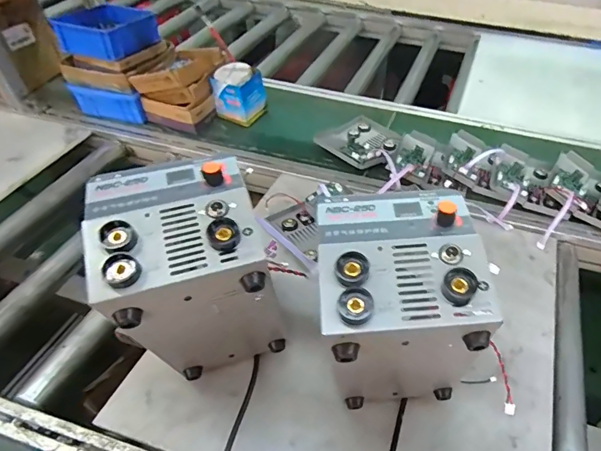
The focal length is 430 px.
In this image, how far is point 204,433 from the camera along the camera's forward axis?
0.572 meters

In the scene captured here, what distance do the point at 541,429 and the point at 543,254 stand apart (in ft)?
1.152

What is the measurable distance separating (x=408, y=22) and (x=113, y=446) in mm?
1634

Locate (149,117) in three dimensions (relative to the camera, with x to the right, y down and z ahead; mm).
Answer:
(-352, -252, 1138)

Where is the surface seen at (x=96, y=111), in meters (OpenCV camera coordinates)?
(-0.489, -0.271, 1.187)

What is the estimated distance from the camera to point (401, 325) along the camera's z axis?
358 mm

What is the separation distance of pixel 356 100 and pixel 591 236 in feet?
2.261

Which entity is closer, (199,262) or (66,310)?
(199,262)

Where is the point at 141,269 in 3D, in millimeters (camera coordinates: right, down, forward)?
(-140, 42, 414)

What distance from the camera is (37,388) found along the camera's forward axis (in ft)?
2.185

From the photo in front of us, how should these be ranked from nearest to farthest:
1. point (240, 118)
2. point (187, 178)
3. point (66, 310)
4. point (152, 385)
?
1. point (187, 178)
2. point (152, 385)
3. point (66, 310)
4. point (240, 118)

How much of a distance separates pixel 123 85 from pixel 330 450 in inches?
37.61

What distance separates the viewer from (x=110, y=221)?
1.436 feet

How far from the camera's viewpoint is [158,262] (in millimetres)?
425

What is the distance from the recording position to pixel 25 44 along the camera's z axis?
4.184 ft

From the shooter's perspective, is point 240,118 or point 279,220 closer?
point 279,220

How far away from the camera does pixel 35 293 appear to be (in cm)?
80.9

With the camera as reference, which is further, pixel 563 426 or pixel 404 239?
pixel 563 426

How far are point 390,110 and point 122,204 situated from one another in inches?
33.39

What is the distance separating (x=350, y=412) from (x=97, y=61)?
949 millimetres

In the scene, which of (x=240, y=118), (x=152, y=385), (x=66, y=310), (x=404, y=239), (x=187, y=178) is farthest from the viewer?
(x=240, y=118)

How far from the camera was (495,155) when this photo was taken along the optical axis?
0.881m

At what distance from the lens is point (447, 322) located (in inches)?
13.86
